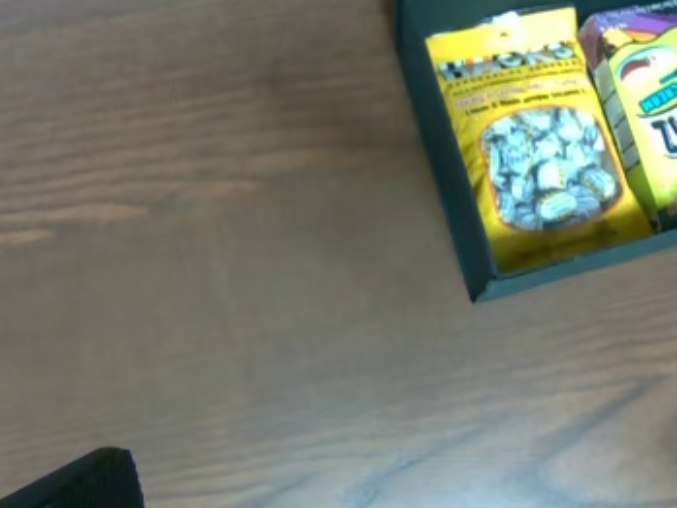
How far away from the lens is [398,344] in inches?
15.20

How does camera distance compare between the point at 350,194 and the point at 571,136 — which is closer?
the point at 571,136

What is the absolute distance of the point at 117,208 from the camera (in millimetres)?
422

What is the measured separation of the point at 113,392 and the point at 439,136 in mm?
248

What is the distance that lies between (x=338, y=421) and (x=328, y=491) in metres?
0.041

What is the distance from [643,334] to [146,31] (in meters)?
0.381

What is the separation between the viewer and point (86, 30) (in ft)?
1.477

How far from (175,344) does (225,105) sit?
15.7cm

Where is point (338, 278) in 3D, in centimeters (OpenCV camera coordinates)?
(0.1, 1.5, 39.8)

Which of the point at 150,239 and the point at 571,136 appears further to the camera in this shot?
the point at 150,239

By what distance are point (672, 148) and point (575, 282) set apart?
0.100m

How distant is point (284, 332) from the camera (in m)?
0.395

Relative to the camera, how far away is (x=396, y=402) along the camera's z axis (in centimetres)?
38.0

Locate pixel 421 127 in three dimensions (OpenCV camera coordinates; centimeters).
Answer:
(5.4, -8.1, 40.0)

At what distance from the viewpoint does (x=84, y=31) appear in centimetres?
45.0

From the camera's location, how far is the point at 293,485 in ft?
1.235

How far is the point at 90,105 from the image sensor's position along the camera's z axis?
43.8 cm

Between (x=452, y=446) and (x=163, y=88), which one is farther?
(x=163, y=88)

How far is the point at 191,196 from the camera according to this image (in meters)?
0.418

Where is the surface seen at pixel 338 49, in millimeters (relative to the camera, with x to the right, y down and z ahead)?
(1, -137, 428)

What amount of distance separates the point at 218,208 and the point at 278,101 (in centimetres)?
8.1
